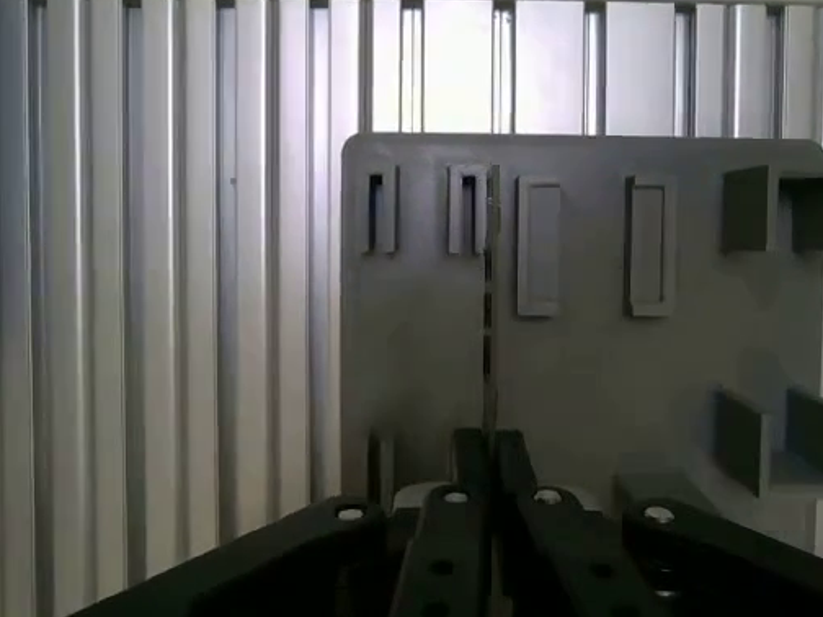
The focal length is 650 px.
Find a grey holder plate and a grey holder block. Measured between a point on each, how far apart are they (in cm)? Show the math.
Grey holder plate: pixel (629, 317), depth ≈ 27.6 cm
Grey holder block: pixel (815, 198), depth ≈ 26.1 cm
Offset across the image ≈ 8.8 cm
Depth offset = 27.6 - 26.1 = 1.5 cm
Straight-line distance = √(offset across the image² + depth offset²) = √(8.8² + 1.5²) = 8.9 cm
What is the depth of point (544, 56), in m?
0.280
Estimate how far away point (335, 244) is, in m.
0.280
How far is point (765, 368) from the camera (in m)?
0.278
